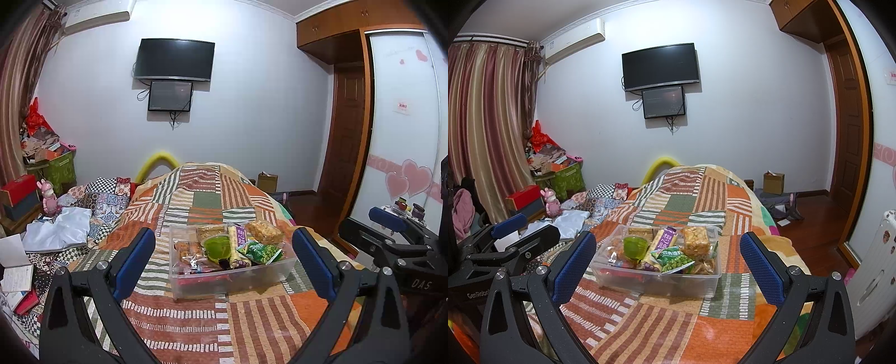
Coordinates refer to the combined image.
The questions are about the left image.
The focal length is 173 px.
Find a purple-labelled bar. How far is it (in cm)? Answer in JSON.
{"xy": [239, 244], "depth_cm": 32.0}
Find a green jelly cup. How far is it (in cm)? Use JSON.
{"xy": [217, 246], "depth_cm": 28.9}
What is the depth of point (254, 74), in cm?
158.4
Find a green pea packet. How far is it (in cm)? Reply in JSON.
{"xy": [260, 252], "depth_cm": 28.8}
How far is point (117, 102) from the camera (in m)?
1.29
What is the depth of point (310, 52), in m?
1.59
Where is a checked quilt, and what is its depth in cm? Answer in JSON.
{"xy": [106, 197], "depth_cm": 88.0}
